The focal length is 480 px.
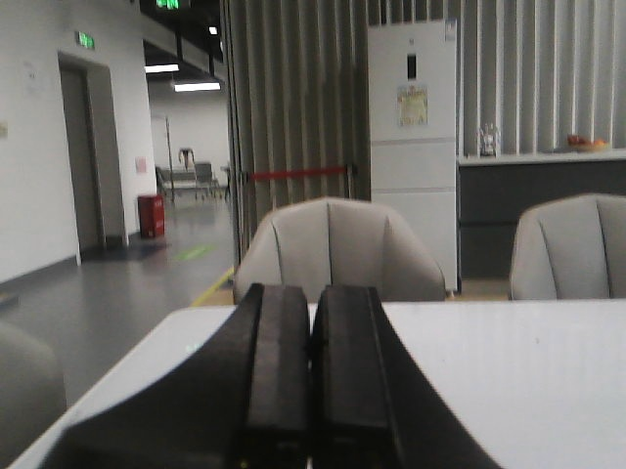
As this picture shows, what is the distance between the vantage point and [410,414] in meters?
0.07

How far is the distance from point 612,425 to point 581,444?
5.6cm

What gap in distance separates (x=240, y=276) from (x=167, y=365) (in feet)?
1.41

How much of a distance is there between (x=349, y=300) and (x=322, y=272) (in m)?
1.12

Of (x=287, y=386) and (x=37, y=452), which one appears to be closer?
(x=287, y=386)

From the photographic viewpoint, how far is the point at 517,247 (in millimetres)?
1059

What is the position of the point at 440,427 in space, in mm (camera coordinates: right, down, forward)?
(19, 32, 72)

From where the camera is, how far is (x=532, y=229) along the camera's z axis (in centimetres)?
107.9

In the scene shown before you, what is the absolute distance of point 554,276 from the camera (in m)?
1.05

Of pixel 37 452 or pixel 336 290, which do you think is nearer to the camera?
pixel 336 290

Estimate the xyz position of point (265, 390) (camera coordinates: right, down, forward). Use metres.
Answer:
(-0.008, 0.029, 0.078)

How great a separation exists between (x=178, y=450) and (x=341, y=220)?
1182mm

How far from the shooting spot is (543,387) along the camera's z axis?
58.0 centimetres

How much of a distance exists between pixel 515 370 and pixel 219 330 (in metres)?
0.63

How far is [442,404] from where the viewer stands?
0.08m

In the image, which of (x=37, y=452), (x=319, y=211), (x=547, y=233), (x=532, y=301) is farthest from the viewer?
(x=319, y=211)

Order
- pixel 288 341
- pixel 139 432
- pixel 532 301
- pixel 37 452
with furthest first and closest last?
pixel 532 301, pixel 37 452, pixel 288 341, pixel 139 432

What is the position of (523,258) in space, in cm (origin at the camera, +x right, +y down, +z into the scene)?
(45.0, 9.8, 103.4)

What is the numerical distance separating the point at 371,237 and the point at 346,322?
1.12m

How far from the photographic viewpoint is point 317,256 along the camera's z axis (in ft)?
4.01

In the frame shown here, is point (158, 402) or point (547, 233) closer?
point (158, 402)

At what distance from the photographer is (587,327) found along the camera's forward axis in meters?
0.76

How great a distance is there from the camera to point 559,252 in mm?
1067
